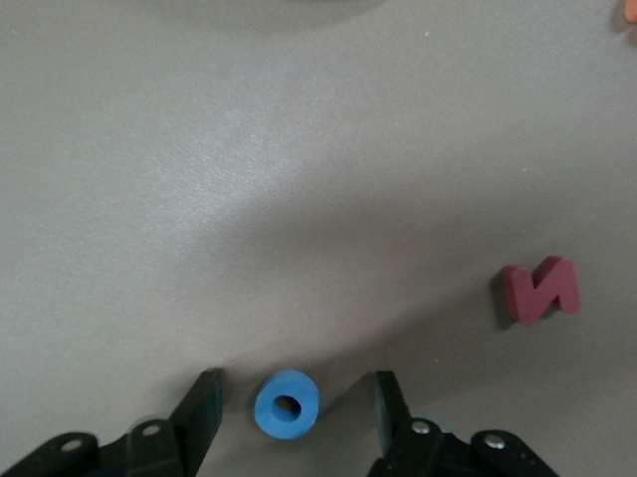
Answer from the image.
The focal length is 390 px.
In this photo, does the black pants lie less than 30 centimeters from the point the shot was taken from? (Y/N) not in the image
